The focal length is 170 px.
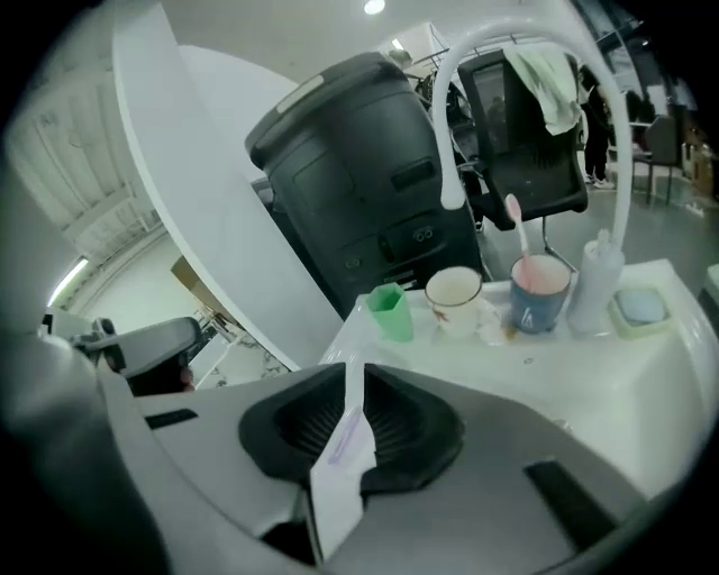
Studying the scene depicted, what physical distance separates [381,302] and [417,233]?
26.8 centimetres

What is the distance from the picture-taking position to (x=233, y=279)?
36.5 cm

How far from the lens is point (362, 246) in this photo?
1.656 feet

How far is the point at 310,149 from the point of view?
37.5 cm

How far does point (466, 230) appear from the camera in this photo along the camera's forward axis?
45.4 centimetres

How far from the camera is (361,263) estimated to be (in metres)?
0.537

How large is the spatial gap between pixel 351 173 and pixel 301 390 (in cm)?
46.7

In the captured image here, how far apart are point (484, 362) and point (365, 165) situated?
0.485 metres

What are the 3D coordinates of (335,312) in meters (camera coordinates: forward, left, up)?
(0.625, 0.083, -0.113)

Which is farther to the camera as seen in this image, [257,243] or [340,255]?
[340,255]

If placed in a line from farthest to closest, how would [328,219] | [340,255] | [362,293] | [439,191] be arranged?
[362,293] > [340,255] > [328,219] > [439,191]

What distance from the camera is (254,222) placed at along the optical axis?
0.417m

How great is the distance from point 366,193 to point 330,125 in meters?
0.205

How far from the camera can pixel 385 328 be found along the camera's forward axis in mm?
278

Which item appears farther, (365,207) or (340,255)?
(340,255)

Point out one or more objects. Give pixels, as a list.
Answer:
- pink-headed slender toothbrush [513,209]
- clear slim bottle [595,288]

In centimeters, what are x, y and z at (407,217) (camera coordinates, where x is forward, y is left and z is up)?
(43.6, -13.5, 17.8)

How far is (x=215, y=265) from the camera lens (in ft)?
1.094
